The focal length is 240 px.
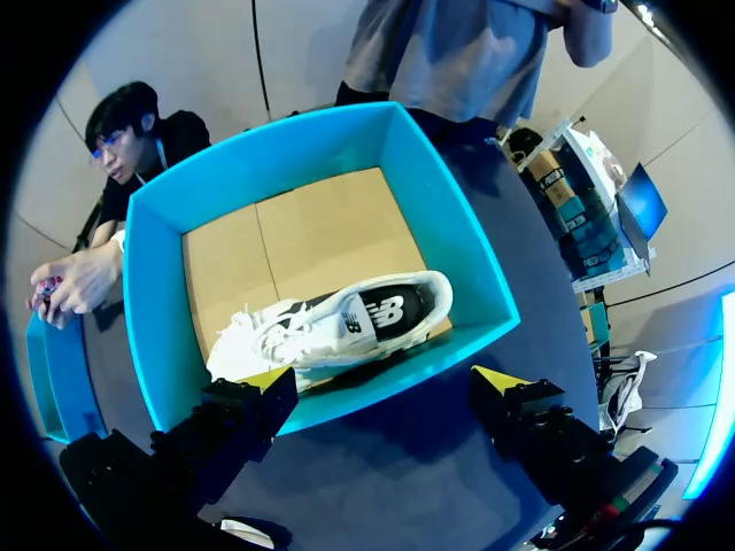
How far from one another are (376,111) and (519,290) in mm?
360

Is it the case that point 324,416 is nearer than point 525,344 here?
Yes

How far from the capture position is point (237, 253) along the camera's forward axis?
302 millimetres

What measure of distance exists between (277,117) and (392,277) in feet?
5.053

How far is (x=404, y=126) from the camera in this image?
25.4cm

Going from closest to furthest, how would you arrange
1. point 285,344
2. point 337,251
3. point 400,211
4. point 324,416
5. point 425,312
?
point 324,416, point 285,344, point 425,312, point 337,251, point 400,211

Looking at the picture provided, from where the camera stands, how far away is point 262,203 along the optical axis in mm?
325

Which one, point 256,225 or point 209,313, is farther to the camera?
point 256,225

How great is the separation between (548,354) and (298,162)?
20.48 inches

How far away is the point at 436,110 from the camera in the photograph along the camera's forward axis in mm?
327

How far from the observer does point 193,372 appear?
0.736 ft

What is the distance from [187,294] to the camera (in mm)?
273

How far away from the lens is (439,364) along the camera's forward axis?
0.601 feet

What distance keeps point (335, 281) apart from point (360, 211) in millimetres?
112

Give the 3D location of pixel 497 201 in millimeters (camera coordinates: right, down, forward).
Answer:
(222, -157, 416)

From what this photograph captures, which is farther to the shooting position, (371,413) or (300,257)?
(300,257)

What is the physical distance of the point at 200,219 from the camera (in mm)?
284

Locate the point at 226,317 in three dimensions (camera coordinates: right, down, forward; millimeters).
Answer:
(-216, 48, 281)

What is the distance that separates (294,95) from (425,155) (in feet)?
4.627

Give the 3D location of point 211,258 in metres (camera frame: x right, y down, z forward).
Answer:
(-0.254, -0.035, 0.292)

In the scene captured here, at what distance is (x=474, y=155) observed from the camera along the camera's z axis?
17.27 inches

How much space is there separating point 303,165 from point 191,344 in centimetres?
29.6

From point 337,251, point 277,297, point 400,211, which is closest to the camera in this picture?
point 277,297
